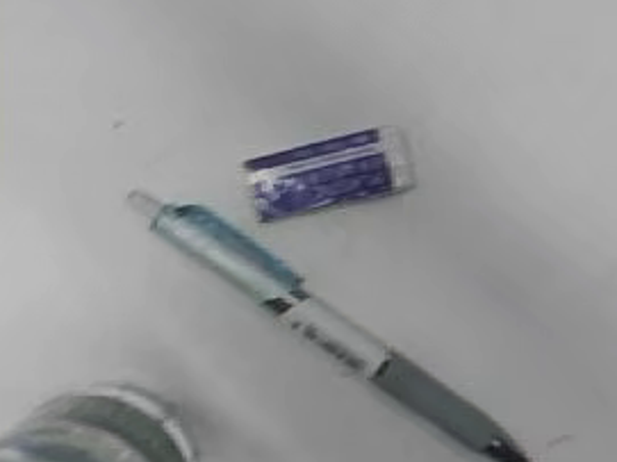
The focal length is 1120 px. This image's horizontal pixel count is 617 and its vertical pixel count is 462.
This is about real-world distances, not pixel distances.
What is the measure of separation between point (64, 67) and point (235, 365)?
0.358 feet

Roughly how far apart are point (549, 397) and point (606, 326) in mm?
28

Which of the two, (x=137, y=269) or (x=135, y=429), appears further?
(x=137, y=269)

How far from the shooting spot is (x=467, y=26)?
35.5cm

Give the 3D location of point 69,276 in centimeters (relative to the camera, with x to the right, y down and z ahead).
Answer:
(-7.6, 1.4, 35.0)

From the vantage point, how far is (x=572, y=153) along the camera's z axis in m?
0.356

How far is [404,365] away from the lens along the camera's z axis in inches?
13.77

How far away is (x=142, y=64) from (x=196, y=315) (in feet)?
0.266

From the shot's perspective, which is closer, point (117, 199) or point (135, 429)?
point (135, 429)

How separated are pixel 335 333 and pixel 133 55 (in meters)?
0.108

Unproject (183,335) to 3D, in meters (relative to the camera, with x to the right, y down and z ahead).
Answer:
(-0.040, 0.033, 0.352)

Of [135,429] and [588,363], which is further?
[588,363]

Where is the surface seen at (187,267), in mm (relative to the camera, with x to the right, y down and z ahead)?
(-38, 11, 352)

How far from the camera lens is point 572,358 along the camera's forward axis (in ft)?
1.169

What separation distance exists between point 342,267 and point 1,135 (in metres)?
0.116

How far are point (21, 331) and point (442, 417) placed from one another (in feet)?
0.442

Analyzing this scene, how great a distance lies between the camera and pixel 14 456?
235 millimetres

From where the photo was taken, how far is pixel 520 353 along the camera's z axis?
356 mm

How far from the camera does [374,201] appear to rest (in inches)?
13.95

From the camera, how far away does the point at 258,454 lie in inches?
13.87

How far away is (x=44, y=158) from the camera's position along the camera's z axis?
35.0 cm
